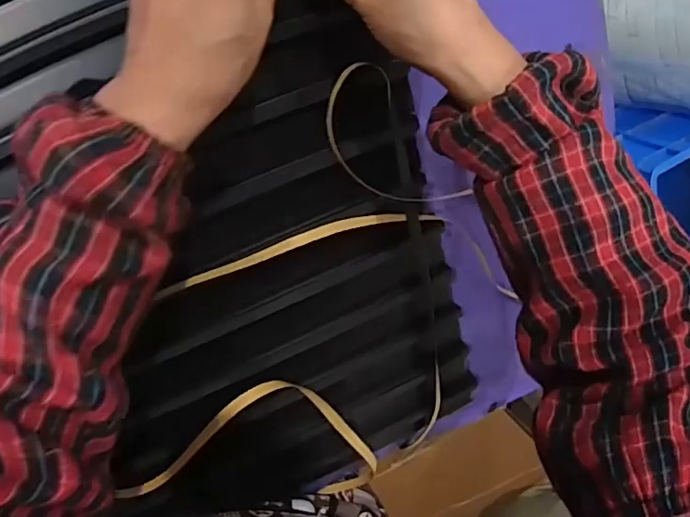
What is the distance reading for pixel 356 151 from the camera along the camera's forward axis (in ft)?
1.086

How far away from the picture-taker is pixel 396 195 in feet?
1.164

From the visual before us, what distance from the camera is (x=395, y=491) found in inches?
46.50

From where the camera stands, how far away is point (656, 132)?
42.90 inches

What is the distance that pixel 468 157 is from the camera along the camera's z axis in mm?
260

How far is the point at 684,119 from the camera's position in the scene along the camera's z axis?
3.590 feet

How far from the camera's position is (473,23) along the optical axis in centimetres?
24.6

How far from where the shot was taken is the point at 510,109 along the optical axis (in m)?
0.234

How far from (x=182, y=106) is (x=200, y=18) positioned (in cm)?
3.6

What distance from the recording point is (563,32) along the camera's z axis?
385 millimetres

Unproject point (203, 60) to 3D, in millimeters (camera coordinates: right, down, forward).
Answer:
(-54, -77, 208)

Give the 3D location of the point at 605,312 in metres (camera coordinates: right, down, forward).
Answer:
(0.125, 0.025, 0.254)

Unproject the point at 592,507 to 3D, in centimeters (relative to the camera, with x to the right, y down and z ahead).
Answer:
(11.9, 11.6, 23.4)
